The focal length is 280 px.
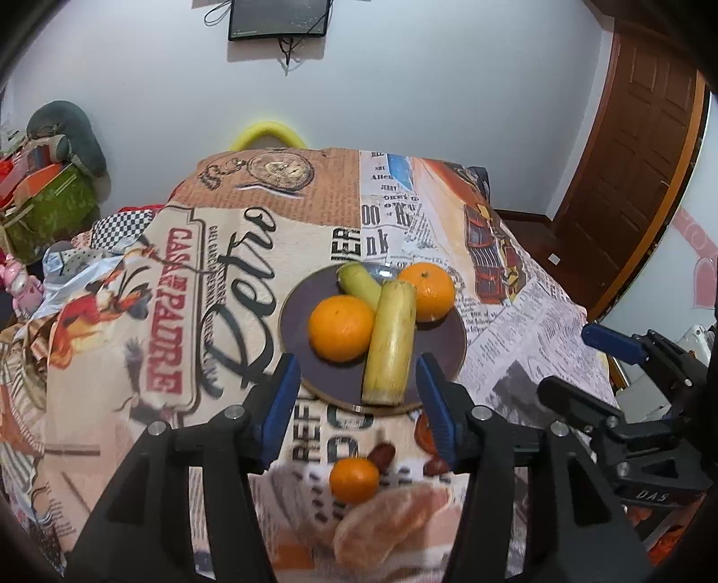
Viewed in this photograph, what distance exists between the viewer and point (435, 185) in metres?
0.509

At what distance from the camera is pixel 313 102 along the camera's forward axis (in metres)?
1.008

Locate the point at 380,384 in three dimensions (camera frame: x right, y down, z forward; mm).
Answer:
(16, 71, 199)

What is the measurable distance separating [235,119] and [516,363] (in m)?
1.305

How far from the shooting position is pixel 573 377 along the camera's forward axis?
0.269 meters

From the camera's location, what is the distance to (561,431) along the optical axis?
59 mm

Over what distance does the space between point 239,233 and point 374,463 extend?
0.322 metres

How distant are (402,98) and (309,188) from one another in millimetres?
987

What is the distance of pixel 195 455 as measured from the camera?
0.059 meters

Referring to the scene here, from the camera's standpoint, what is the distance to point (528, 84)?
104.1 centimetres

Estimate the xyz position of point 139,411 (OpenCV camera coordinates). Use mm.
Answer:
(-198, 110, 171)

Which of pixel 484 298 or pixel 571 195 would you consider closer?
pixel 484 298

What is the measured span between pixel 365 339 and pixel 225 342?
0.140 m

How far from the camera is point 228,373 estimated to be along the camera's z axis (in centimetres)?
23.1

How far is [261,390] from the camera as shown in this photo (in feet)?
0.292

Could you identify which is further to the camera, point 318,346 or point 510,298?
point 510,298

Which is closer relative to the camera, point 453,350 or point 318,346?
point 318,346

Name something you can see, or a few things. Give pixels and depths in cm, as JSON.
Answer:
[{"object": "plate", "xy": [442, 347], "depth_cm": 27.4}]
